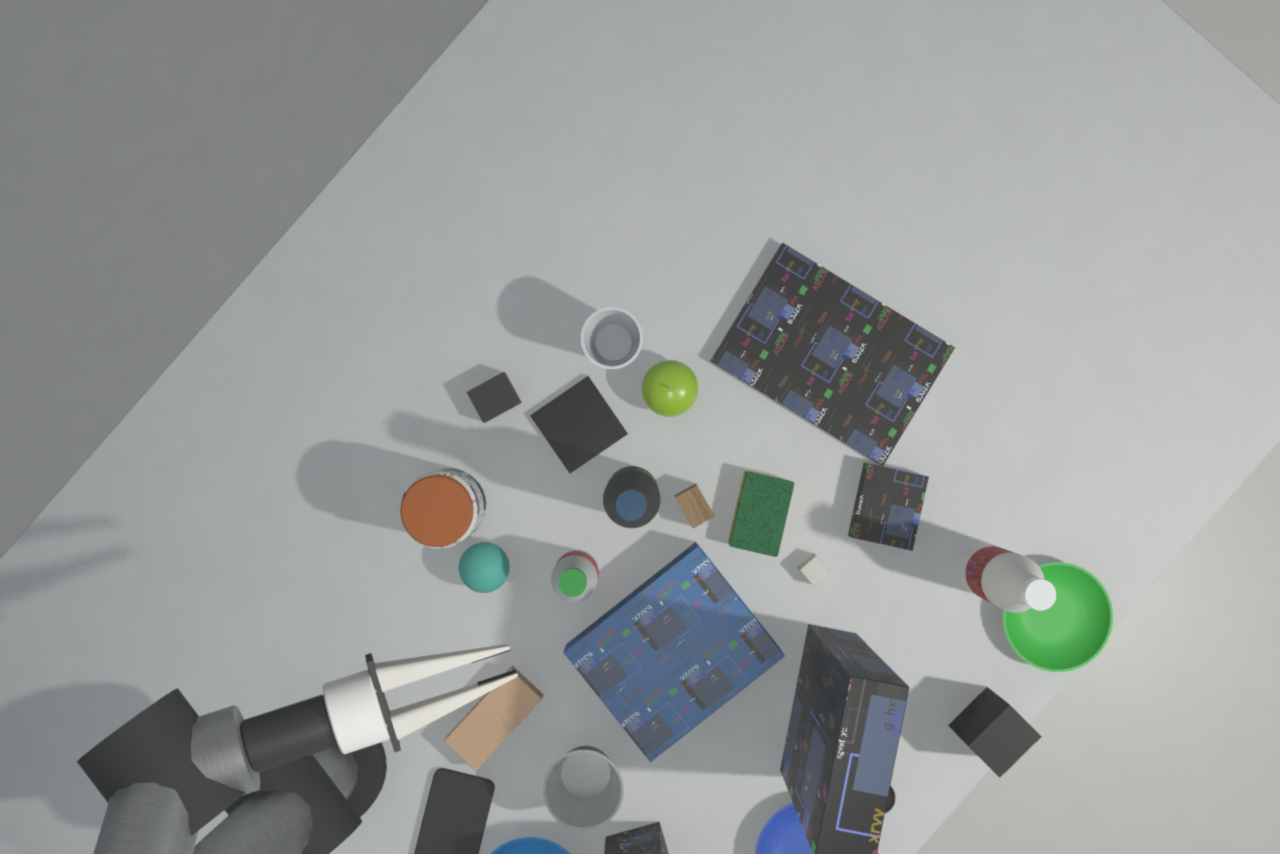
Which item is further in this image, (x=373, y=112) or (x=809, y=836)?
(x=373, y=112)

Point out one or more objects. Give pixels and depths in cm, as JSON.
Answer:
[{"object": "cup", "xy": [583, 789], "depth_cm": 162.1}]

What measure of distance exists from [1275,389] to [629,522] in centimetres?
76.2

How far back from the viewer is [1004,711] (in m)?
1.525

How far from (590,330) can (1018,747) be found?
2.104ft

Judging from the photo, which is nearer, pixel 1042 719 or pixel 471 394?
pixel 471 394

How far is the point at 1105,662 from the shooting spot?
2245 millimetres

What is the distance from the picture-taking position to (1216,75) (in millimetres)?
1618

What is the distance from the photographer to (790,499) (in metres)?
1.592

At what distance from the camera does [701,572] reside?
5.138 feet

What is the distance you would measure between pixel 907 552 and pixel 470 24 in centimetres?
77.7

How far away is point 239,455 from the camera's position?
1621 mm

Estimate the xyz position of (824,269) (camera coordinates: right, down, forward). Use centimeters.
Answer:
(20.7, -17.7, 160.4)

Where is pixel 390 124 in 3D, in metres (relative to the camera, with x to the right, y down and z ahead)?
(-0.282, -0.342, 1.618)

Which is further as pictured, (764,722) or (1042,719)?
(1042,719)

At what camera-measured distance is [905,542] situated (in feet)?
5.225

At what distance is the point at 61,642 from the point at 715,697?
0.744 metres

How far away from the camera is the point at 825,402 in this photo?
1.605 meters
